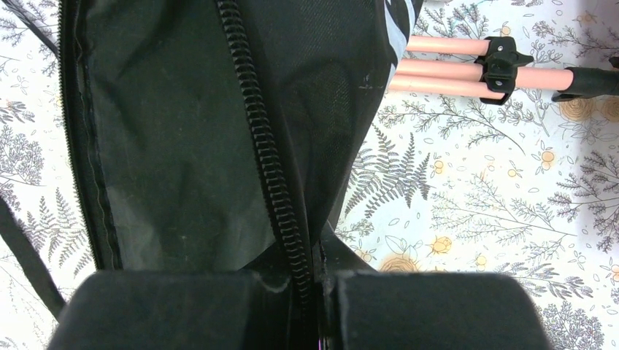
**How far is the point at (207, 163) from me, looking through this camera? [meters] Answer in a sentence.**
From the lens, the point at (207, 163) is about 0.183m away.

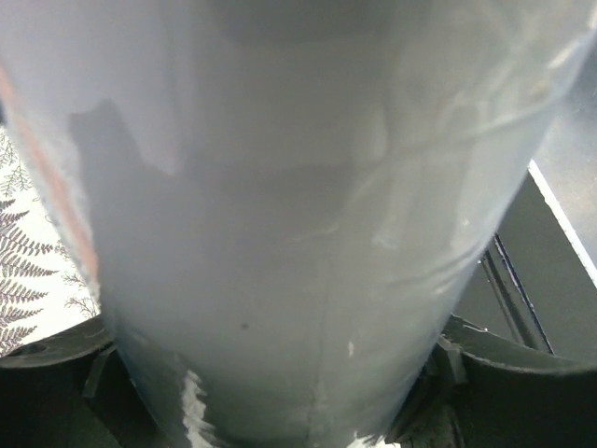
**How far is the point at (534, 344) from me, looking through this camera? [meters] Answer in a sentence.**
From the lens, the point at (534, 344) is about 0.291m away.

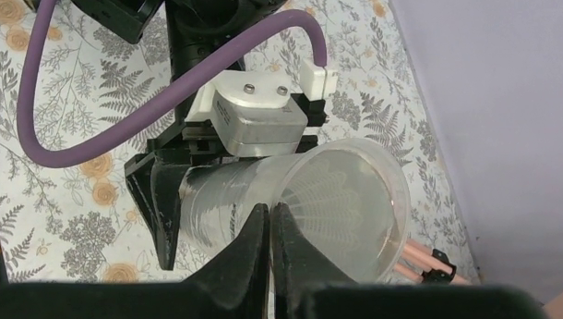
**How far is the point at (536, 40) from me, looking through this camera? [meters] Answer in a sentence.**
From the lens, the point at (536, 40) is about 0.603m away.

